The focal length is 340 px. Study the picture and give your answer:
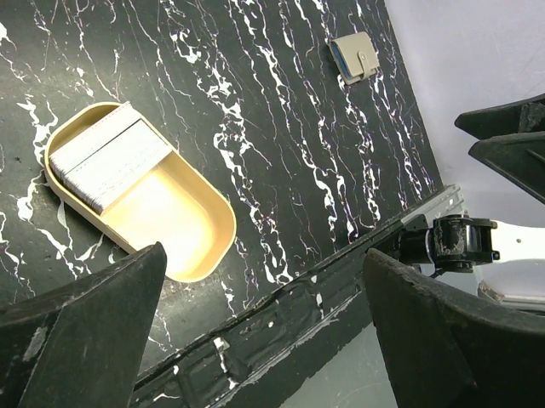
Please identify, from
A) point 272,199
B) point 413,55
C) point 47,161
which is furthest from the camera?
point 413,55

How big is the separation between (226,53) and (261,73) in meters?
0.06

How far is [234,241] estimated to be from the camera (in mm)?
408

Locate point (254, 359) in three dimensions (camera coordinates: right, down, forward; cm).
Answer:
(-1.5, 18.5, 40.1)

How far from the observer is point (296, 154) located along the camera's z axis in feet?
1.62

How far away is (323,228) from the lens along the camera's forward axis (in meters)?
0.50

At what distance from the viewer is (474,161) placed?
0.74 m

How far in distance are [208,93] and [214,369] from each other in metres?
0.33

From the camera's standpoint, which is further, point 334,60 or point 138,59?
point 334,60

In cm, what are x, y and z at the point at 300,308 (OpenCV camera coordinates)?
(4.6, 14.0, 45.5)

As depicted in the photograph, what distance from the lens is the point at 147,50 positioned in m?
0.38

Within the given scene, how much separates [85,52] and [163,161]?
13.6cm

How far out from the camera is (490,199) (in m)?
0.74

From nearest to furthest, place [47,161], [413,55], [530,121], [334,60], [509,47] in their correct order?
[47,161], [530,121], [334,60], [509,47], [413,55]

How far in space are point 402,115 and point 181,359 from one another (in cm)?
61.4

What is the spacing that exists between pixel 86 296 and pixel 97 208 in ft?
0.70

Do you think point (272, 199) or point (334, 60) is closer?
point (272, 199)

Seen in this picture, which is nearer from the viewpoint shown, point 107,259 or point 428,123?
point 107,259

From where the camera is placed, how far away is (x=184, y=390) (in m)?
0.35

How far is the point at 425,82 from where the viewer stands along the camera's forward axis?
75.1 cm

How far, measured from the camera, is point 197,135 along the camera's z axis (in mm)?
400

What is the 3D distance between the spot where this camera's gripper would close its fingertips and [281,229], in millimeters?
307

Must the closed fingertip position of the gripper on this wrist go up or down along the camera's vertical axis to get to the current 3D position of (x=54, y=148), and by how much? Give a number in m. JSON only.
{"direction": "up", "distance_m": 0.070}

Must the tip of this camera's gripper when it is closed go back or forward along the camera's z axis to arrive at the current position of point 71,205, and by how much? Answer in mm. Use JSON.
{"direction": "forward", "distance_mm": 143}

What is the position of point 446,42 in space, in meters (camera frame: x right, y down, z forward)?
(0.380, -0.347, 0.695)

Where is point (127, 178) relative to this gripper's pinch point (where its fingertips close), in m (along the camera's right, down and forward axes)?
(-0.118, -0.043, 0.137)
